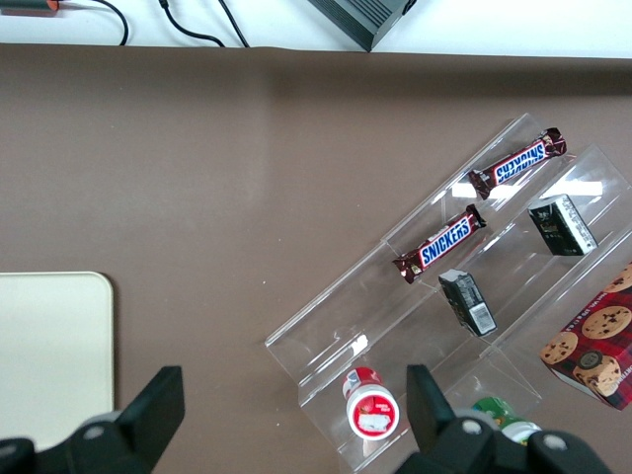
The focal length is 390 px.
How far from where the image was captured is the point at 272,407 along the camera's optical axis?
59.8cm

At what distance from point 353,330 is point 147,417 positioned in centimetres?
49.8

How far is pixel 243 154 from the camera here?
60.1cm

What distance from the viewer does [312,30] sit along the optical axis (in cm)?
61.3

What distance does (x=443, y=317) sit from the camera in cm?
59.3

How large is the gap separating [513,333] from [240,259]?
1.315 ft

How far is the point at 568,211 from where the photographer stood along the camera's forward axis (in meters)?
0.44

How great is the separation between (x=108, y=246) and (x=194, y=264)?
0.425ft

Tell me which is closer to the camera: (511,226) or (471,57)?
(511,226)

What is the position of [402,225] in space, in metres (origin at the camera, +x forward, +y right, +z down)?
(0.599, 0.123, -0.013)

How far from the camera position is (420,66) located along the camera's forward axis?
2.039 feet

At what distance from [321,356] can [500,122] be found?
0.46m

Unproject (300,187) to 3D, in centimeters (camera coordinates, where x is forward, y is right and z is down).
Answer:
(60.3, -3.3, -7.2)

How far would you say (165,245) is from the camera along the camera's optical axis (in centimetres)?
59.4

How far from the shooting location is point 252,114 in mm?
603

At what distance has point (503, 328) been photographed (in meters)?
0.57

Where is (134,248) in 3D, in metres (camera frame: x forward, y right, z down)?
(0.592, -0.282, 0.022)

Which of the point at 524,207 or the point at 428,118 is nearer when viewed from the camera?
the point at 524,207

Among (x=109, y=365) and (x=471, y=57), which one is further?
(x=471, y=57)

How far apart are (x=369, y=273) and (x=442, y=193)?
0.17 m

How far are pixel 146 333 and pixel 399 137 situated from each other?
48.9 centimetres
